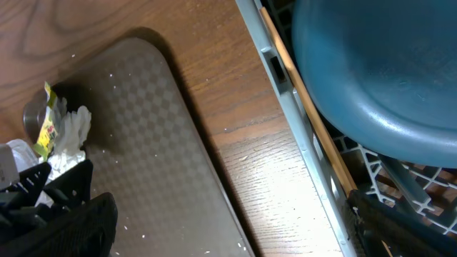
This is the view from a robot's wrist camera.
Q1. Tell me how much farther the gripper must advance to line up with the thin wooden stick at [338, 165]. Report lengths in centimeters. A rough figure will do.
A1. approximately 9cm

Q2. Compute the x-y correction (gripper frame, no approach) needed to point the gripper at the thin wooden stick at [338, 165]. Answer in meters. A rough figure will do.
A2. 0.09m to the right, 0.04m down

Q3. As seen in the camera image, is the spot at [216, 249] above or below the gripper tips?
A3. below

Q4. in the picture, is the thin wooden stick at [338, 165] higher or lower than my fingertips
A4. higher

